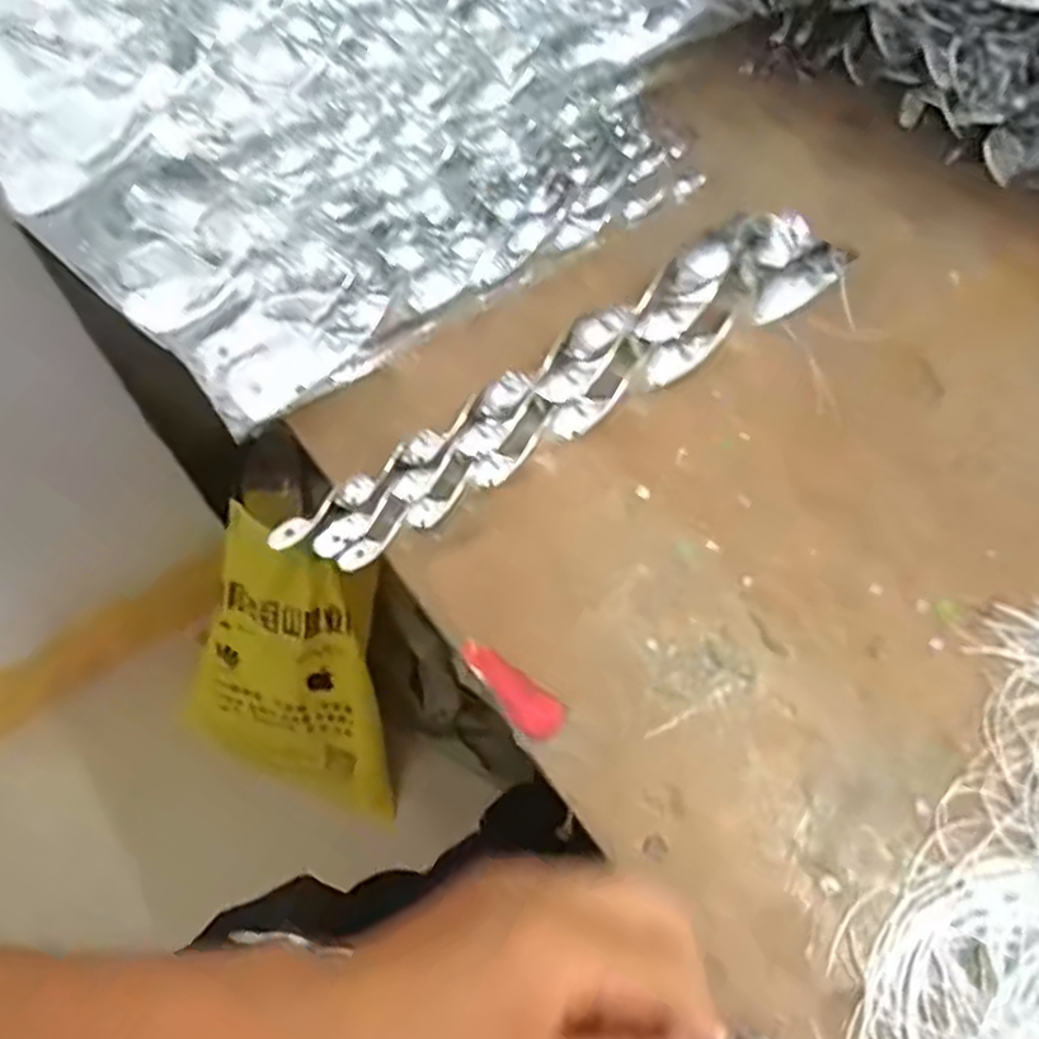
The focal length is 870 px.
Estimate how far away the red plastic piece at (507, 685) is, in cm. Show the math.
Edges: (460, 652), (560, 729)
Physical size ≈ 4.9 cm
Size in pixels = √((560 − 460)² + (729 − 652)²) = 126 px
Depth = focal length × physical size / size in pixels = 870 × 4.9 / 126 = 33.8 cm
